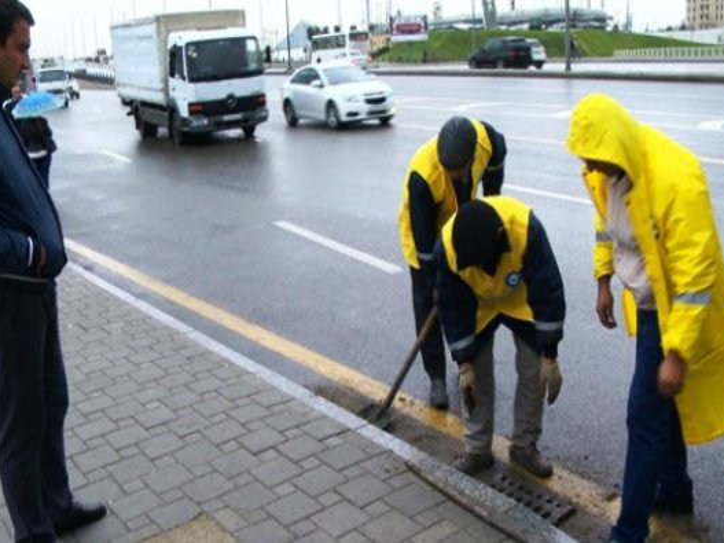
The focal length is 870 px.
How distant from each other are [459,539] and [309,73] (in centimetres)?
1850

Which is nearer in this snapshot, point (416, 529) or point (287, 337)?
point (416, 529)

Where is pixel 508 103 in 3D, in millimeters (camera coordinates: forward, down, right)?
(22195, -4298, 3770)

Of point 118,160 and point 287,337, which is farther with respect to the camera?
point 118,160

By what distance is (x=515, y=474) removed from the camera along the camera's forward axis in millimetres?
4124

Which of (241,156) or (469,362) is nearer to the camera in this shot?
(469,362)

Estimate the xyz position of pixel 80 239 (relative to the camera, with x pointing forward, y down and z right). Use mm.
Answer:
(10091, -367, -3273)

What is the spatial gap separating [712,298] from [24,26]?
259 centimetres

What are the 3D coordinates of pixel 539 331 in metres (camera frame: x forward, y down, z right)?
(3.73, 0.26, 0.76)

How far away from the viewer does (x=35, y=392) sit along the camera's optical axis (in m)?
3.27

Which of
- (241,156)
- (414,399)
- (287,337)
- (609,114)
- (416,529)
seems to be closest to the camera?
(609,114)

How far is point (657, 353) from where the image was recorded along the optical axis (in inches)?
124

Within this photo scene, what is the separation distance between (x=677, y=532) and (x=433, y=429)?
1474mm

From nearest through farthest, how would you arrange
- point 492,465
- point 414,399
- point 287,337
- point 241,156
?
point 492,465
point 414,399
point 287,337
point 241,156

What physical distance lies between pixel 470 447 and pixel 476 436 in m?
0.06

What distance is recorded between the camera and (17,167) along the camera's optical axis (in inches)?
121

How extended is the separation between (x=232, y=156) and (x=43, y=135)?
40.2 ft

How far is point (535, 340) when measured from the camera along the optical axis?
3.94m

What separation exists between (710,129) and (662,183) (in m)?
13.1

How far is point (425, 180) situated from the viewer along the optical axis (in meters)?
4.47

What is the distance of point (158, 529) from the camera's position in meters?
3.68

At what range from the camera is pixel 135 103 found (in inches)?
895

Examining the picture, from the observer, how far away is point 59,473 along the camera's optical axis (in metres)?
3.70
